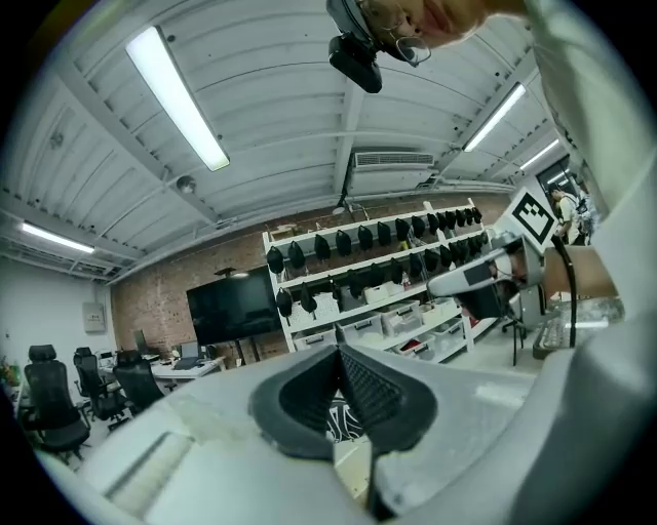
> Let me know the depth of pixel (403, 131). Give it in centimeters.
146.8 cm, roughly.
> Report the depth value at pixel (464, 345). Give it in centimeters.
Somewhere near 138.1 cm.
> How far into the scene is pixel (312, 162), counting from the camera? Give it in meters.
1.770 m from the camera.
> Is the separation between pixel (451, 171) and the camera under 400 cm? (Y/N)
Y.
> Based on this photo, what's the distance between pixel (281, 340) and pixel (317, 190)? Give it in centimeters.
That's roughly 230.6 cm.
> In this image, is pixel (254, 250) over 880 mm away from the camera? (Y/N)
Y.
